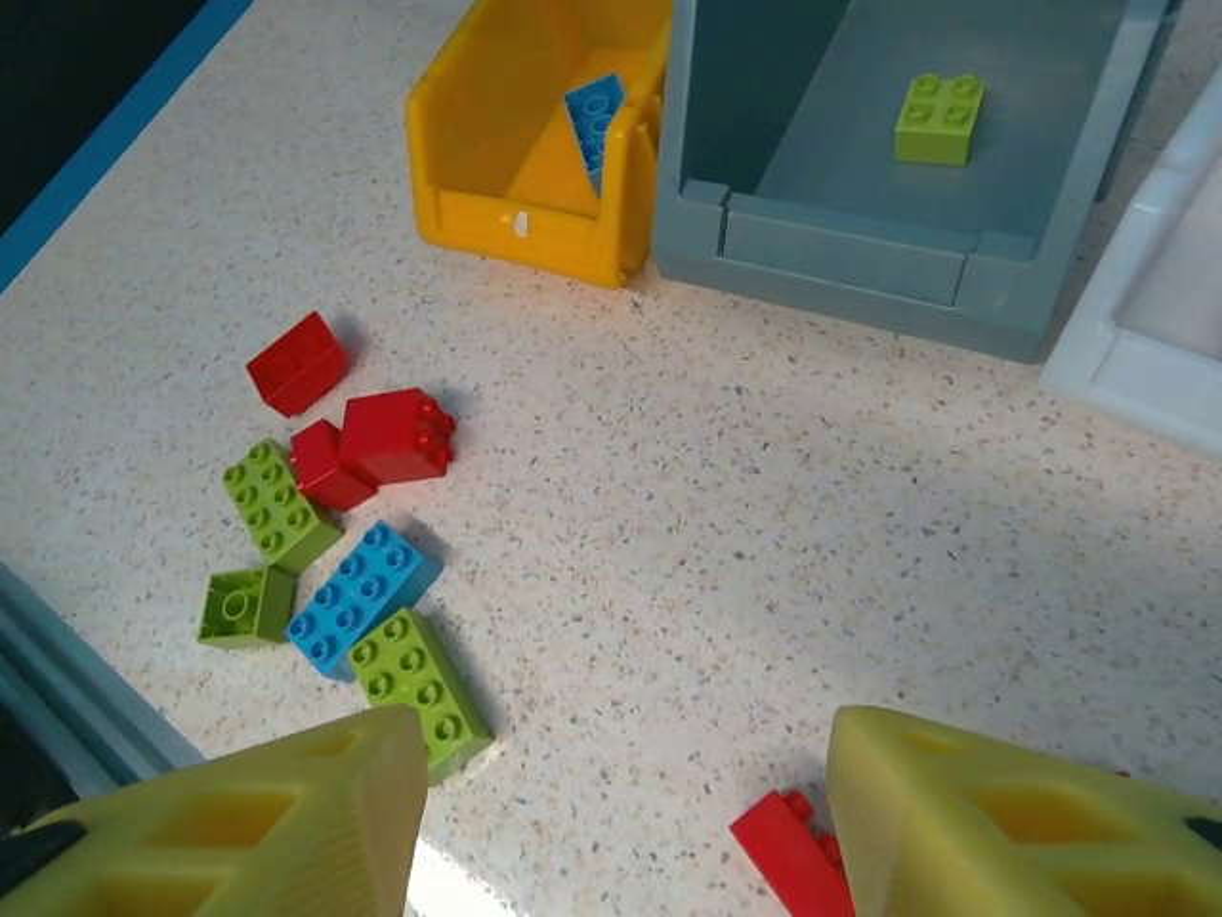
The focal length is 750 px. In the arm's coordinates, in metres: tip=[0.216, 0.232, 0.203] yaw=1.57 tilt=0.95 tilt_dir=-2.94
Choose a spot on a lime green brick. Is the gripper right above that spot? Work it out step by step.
Lime green brick: pixel (401, 663)
Where the gripper would land: (768, 798)
Offset right in the image ≈ -0.140 m
Offset up in the image ≈ 0.052 m
Image right, in the arm's axes = (cos(yaw), sin(yaw)) = (cos(1.57), sin(1.57)) = (0.001, 1.000)
Image up, in the arm's axes = (-sin(yaw), cos(yaw)) = (-1.000, 0.001)
Move = offset right × image right + offset up × image up = -0.140 × (0.001, 1.000) + 0.052 × (-1.000, 0.001) = (-0.052, -0.140) m
Target = tip + move = (0.216, 0.232) + (-0.052, -0.140) = (0.164, 0.092) m
Length of the move = √((-0.052)² + (-0.140)²) = 0.149 m
Lined up (within 0.02 m)? 0.149 ≥ 0.02, so no
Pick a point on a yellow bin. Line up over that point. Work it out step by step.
Yellow bin: pixel (537, 48)
Where the gripper would land: (768, 798)
Offset right in the image ≈ -0.084 m
Offset up in the image ≈ 0.369 m
Image right, in the arm's axes = (cos(yaw), sin(yaw)) = (cos(1.57), sin(1.57)) = (0.001, 1.000)
Image up, in the arm's axes = (-sin(yaw), cos(yaw)) = (-1.000, 0.001)
Move = offset right × image right + offset up × image up = -0.084 × (0.001, 1.000) + 0.369 × (-1.000, 0.001) = (-0.369, -0.084) m
Target = tip + move = (0.216, 0.232) + (-0.369, -0.084) = (-0.153, 0.148) m
Length of the move = √((-0.369)² + (-0.084)²) = 0.378 m
Lined up to begin with (within 0.02 m)? 0.378 ≥ 0.02, so no
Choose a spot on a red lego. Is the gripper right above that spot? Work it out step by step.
Red lego: pixel (302, 363)
Where the gripper would land: (768, 798)
Offset right in the image ≈ -0.216 m
Offset up in the image ≈ 0.208 m
Image right, in the arm's axes = (cos(yaw), sin(yaw)) = (cos(1.57), sin(1.57)) = (0.001, 1.000)
Image up, in the arm's axes = (-sin(yaw), cos(yaw)) = (-1.000, 0.001)
Move = offset right × image right + offset up × image up = -0.216 × (0.001, 1.000) + 0.208 × (-1.000, 0.001) = (-0.208, -0.216) m
Target = tip + move = (0.216, 0.232) + (-0.208, -0.216) = (0.008, 0.016) m
Length of the move = √((-0.208)² + (-0.216)²) = 0.300 m
Lined up (within 0.02 m)? 0.300 ≥ 0.02, so no
